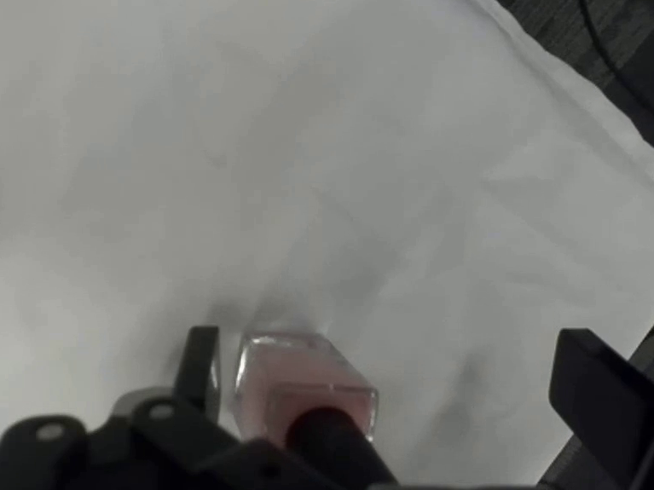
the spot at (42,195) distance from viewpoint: 16 cm
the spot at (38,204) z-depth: 16 cm
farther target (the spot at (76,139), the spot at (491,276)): the spot at (491,276)
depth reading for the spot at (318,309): 19 cm
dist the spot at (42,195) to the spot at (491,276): 14 cm
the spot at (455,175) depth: 19 cm
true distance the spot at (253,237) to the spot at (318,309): 3 cm
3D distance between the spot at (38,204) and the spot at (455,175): 12 cm
